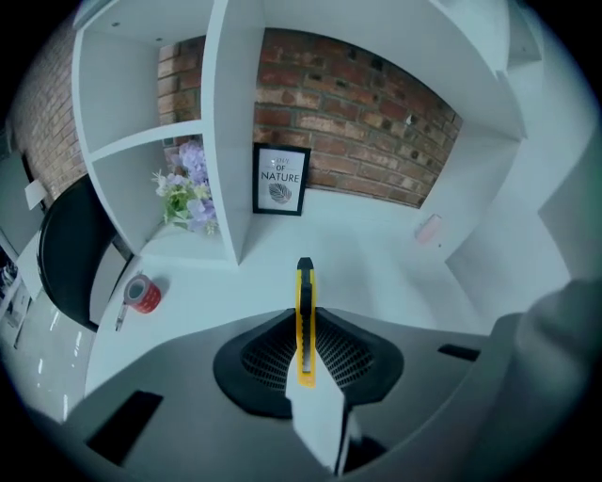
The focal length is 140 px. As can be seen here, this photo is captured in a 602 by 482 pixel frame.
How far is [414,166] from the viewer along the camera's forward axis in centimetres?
45.2

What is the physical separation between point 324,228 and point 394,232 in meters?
0.29

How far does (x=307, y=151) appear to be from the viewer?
0.35m

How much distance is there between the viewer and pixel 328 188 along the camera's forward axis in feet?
1.67

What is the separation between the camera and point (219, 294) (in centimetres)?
23.4

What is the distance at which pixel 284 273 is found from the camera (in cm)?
29.0

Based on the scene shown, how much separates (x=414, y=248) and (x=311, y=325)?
1.685 feet

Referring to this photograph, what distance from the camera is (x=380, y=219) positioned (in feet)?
1.71

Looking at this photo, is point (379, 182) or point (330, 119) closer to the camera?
point (330, 119)

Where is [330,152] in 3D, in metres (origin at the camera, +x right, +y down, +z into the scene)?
(0.091, -0.283, 0.419)

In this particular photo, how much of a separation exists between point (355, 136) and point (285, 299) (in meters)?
0.51

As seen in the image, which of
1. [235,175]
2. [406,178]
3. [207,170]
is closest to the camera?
[207,170]

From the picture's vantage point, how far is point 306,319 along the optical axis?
111 mm

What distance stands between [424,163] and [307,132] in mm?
501

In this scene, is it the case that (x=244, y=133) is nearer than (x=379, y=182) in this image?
Yes

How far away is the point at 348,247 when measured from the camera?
1.243ft

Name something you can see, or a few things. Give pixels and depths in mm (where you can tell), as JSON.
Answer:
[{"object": "red tape roll", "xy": [144, 295]}, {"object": "yellow utility knife", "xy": [306, 325], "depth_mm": 110}]

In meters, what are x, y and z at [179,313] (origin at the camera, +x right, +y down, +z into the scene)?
(-0.222, 0.133, 0.189)
